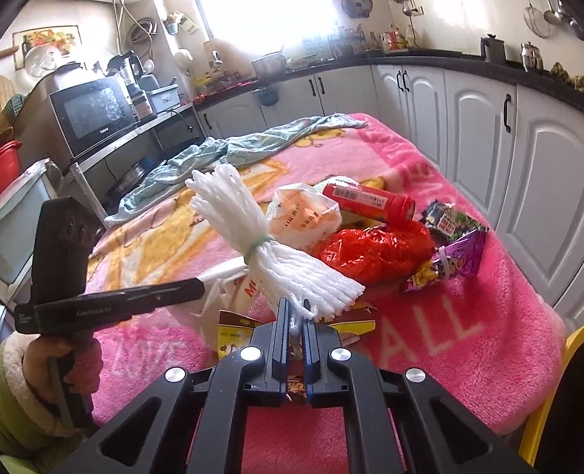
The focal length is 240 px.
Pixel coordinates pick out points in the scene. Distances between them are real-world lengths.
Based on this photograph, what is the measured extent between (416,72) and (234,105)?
117.9 cm

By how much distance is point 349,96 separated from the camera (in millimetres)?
1470

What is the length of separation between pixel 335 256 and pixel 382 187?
0.595 feet

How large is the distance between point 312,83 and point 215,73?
2.662 ft

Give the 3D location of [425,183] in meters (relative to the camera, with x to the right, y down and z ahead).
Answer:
(0.193, -0.081, 0.308)

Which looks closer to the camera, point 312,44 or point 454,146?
point 454,146

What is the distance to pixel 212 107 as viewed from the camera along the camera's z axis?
4.809 feet

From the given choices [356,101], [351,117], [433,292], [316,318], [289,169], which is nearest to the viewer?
[316,318]

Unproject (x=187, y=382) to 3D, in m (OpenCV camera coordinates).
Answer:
(-0.034, 0.046, 0.061)

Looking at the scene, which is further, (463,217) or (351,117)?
(351,117)

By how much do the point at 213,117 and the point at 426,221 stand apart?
1.68 m

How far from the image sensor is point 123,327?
0.827ft

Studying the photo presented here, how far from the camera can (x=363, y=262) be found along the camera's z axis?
169 millimetres

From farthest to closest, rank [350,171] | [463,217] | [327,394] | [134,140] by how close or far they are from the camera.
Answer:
1. [134,140]
2. [350,171]
3. [463,217]
4. [327,394]

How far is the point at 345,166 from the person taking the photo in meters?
0.40

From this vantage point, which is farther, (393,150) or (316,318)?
(393,150)

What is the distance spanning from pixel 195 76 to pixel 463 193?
217.4cm

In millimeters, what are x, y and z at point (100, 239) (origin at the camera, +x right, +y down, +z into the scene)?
(-547, 1, 531)

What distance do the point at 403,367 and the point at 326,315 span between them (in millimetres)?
98

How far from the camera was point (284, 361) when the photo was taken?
2.96 inches

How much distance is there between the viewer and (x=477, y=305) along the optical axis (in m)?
0.15

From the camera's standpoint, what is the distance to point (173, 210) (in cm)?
47.3

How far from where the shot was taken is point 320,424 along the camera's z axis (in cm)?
13.1
